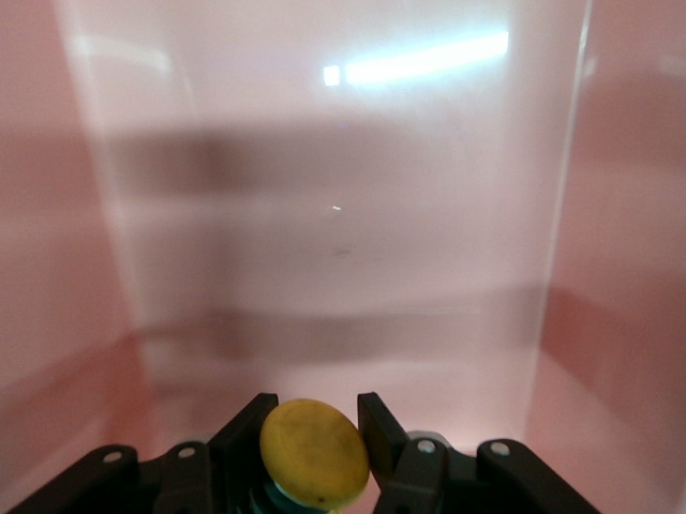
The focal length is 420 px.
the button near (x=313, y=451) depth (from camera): 5 inches
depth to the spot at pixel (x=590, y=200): 7 inches
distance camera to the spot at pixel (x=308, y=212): 8 inches
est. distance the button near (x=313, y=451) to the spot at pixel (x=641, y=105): 6 inches
